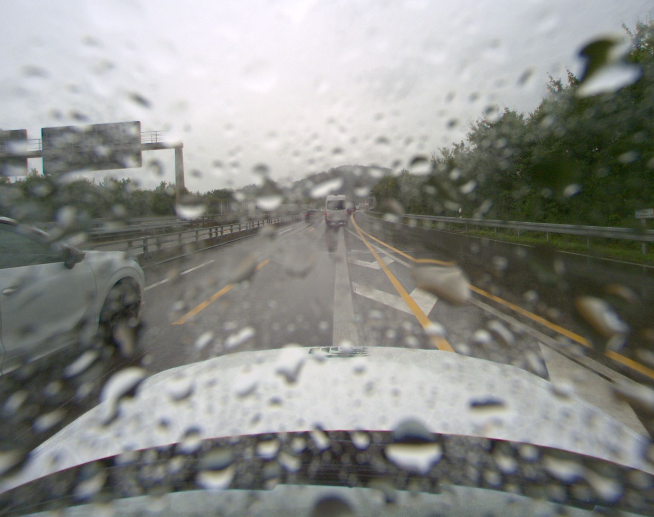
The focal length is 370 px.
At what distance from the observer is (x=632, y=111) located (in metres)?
13.4

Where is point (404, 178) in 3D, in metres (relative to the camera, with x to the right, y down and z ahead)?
(11.52, -11.58, 52.21)

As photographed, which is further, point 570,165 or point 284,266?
point 570,165

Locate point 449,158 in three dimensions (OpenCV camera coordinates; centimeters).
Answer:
(1116, -893, 3197)

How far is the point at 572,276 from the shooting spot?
17361 mm

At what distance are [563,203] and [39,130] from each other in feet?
138

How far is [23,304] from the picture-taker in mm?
3043

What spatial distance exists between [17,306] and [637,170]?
18645 mm

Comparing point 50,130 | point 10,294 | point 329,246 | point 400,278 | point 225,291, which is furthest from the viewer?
point 50,130

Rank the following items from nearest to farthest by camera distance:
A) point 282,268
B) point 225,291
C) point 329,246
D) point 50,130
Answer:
point 225,291
point 282,268
point 329,246
point 50,130

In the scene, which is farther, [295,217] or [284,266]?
[295,217]

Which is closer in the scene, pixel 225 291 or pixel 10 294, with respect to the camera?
pixel 10 294

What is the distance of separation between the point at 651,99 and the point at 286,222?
27510 millimetres

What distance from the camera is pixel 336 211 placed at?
97.7 ft

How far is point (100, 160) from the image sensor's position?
33030 mm

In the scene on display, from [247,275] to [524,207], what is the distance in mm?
17964

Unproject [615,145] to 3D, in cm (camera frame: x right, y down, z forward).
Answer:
(1128, -434, 1357)

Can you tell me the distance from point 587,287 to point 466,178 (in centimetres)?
1436

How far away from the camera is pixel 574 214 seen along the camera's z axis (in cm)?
1701

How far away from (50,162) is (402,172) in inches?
1762

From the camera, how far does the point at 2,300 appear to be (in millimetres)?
2855

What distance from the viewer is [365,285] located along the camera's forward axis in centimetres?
742

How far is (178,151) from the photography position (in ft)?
104
